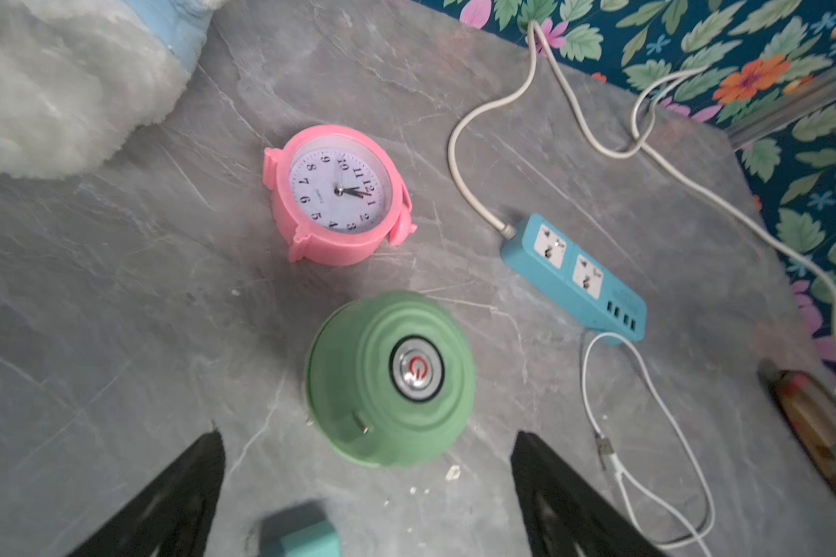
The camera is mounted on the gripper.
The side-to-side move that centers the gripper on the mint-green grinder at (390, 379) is 7 mm to the right.
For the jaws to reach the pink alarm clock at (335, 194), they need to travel 30 mm to the left, 13 mm up and 196 mm forward.
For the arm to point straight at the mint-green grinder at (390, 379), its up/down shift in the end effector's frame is 22 mm down.
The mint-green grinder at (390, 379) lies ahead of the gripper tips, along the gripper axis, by 47 mm.
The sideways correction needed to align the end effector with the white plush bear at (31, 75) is 142 mm to the left.
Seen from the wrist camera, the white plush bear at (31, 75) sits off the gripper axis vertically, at 91 mm up.
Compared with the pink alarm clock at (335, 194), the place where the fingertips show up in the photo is lower.
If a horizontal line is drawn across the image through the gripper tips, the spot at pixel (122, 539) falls below it.
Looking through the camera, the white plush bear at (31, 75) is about 137 mm away.
